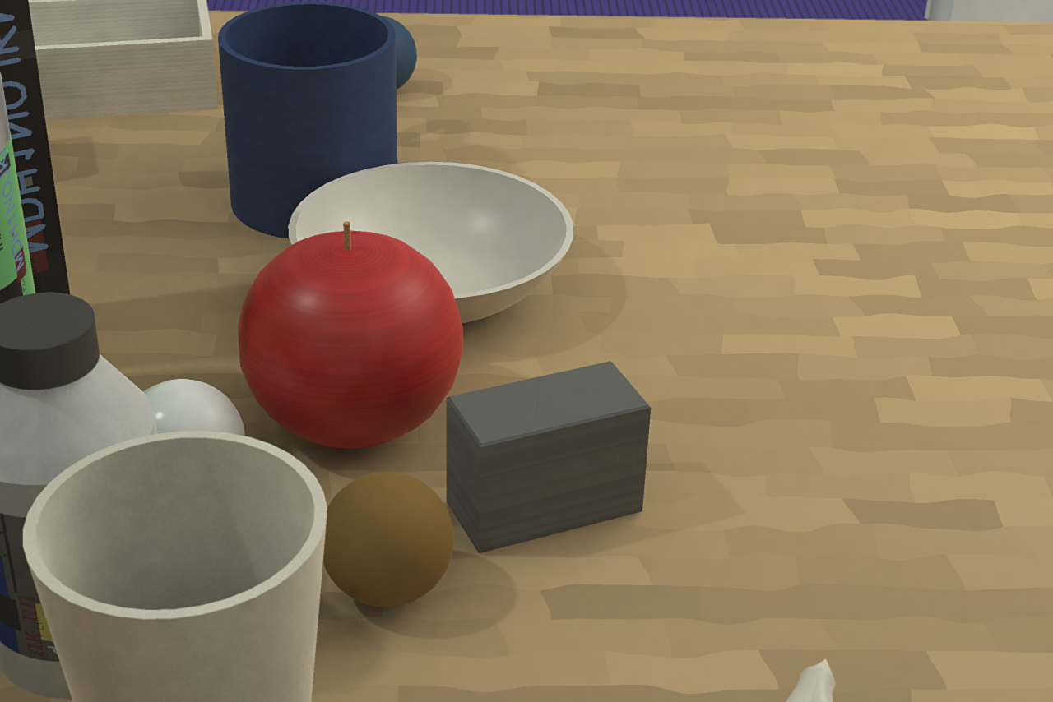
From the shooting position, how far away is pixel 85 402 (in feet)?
1.51

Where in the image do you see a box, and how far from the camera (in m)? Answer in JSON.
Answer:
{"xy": [545, 454], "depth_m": 0.548}

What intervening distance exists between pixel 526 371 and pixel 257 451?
23.3cm

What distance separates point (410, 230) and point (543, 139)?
127 millimetres

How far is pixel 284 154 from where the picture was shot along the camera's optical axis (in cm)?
71.4

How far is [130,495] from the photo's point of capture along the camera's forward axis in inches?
17.11

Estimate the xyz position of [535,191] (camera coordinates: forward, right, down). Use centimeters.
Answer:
(71.6, 0.4, -6.9)

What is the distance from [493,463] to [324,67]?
23.0 centimetres

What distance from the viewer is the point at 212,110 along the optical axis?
0.84m

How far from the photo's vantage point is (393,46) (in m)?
0.72

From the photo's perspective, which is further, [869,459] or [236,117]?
[236,117]

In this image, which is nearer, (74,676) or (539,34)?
(74,676)

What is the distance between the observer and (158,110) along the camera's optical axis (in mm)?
840

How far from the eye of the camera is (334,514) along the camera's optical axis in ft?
1.70

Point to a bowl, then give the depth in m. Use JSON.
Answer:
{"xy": [452, 225], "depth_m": 0.730}

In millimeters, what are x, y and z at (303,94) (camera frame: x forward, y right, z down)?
(698, -93, -107)

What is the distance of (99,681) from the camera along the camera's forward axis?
0.39 meters

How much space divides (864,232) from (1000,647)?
27.2 cm

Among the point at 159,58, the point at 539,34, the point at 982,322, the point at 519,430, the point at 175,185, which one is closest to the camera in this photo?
the point at 519,430
